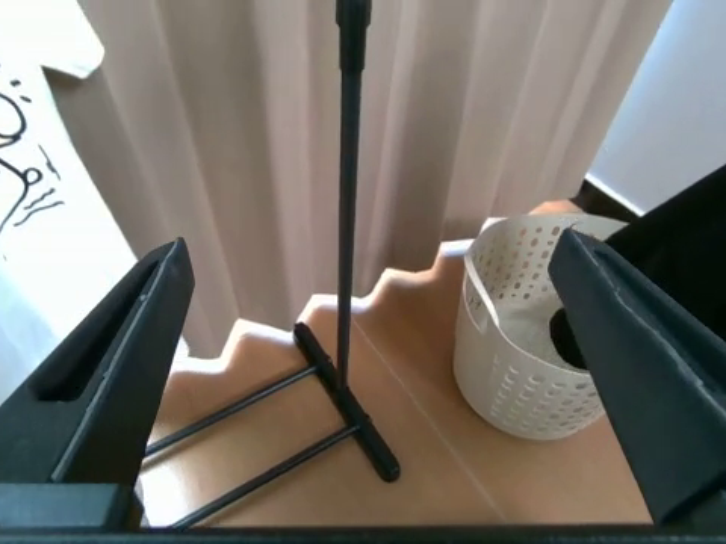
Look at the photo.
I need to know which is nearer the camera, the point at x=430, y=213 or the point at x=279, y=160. the point at x=279, y=160
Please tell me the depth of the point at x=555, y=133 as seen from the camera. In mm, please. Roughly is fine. 1309 mm
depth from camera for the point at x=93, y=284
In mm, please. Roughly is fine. 582 mm
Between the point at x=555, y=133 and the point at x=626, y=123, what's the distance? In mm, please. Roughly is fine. 223 mm
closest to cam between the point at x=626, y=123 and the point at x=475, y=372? the point at x=475, y=372
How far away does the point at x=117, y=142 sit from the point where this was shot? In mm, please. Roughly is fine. 632 mm
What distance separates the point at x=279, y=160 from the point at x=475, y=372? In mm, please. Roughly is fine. 550 mm
